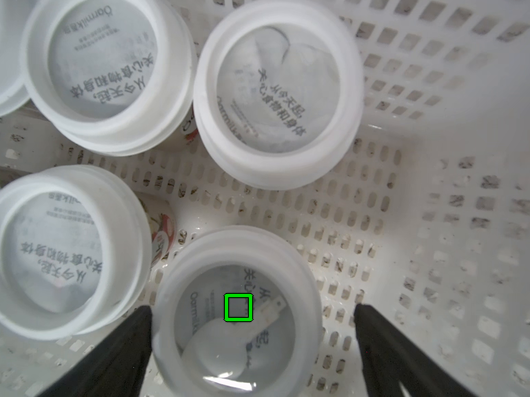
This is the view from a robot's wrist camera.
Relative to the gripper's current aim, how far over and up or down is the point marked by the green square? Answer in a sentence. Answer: The in-plane displacement between the gripper axis and the point marked by the green square amounts to 0.005 m to the left and 0.008 m up.
